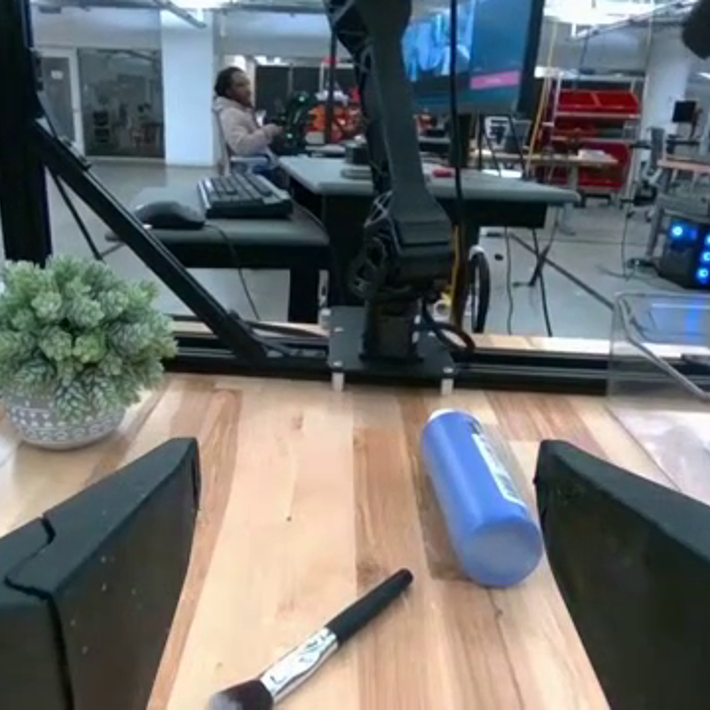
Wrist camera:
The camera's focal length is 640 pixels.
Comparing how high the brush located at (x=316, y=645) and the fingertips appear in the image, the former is lower.
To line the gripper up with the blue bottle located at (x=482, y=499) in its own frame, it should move 9.2 centimeters right and 15.3 centimeters down.
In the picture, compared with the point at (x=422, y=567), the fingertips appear higher.
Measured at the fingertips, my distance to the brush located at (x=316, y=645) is 24.0 centimeters.
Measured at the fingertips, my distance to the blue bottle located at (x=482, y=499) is 28.7 centimeters.
